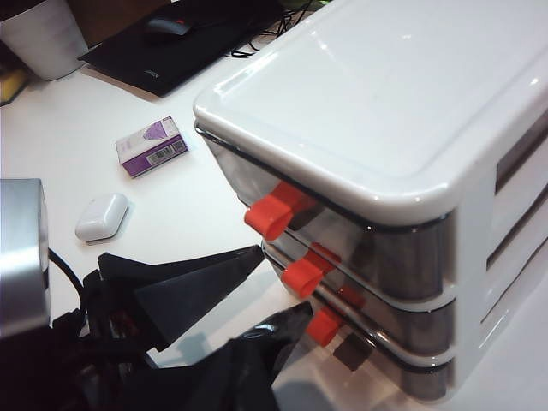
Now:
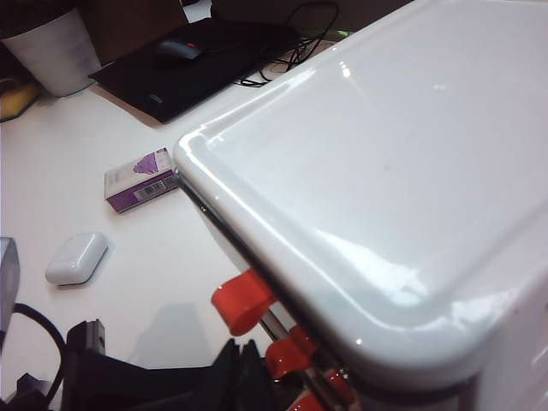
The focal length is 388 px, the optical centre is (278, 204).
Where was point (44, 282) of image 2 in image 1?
[75, 238]
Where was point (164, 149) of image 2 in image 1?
[170, 117]
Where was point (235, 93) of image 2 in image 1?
[227, 64]
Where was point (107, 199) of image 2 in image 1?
[122, 164]
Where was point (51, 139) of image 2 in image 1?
[50, 119]
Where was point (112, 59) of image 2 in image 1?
[99, 41]
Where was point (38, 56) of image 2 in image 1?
[27, 41]
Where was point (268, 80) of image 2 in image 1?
[257, 50]
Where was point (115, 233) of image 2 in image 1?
[133, 194]
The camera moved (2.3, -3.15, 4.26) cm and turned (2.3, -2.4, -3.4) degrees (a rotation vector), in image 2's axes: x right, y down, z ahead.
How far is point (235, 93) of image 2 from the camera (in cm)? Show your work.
Match in image 1: (227, 64)
Lens distortion: small
Without the rotation = (227, 64) rotated by (-2.3, 2.4, 3.4) degrees = (252, 80)
Shift in x = 252 − 235 = 17 px
Pixels from centre = 252 − 278 = -26 px
Depth = (focal length × move right − pixels from centre × move ahead) ÷ shift = (388 × 2.3 − (-26) × 4.26) ÷ 17 = (892.4 − (-110.76)) ÷ 17 = 1003.16 ÷ 17 = 59.0 cm
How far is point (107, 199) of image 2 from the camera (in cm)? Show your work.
Match in image 1: (122, 164)
Lens distortion: small
Without the rotation = (122, 164) rotated by (-2.3, 2.4, 3.4) degrees = (143, 172)
Shift in x = 143 − 107 = 36 px
Pixels from centre = 143 − 278 = -135 px
Depth = (focal length × move right − pixels from centre × move ahead) ÷ shift = (388 × 2.3 − (-135) × 4.26) ÷ 36 = (892.4 − (-575.1)) ÷ 36 = 1467.5 ÷ 36 = 40.8 cm
